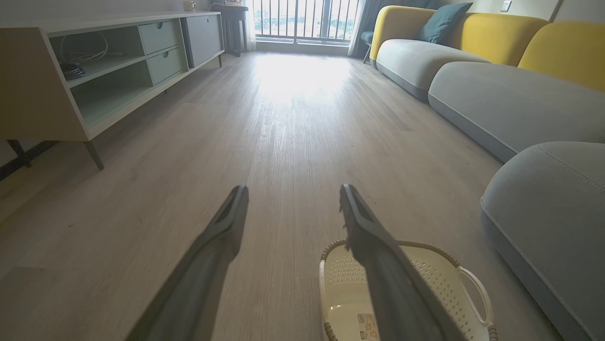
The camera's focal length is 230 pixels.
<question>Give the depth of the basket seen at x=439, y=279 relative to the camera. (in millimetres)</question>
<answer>501 millimetres</answer>
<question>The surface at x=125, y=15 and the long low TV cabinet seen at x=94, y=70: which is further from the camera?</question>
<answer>the surface at x=125, y=15</answer>
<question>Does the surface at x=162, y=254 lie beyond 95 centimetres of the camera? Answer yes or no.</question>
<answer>no</answer>
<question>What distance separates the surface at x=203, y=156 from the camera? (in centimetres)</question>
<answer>104.9 centimetres</answer>
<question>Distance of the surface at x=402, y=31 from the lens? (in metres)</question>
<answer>2.525 metres</answer>
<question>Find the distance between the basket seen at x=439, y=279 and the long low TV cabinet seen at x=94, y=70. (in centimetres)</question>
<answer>135.0 centimetres</answer>
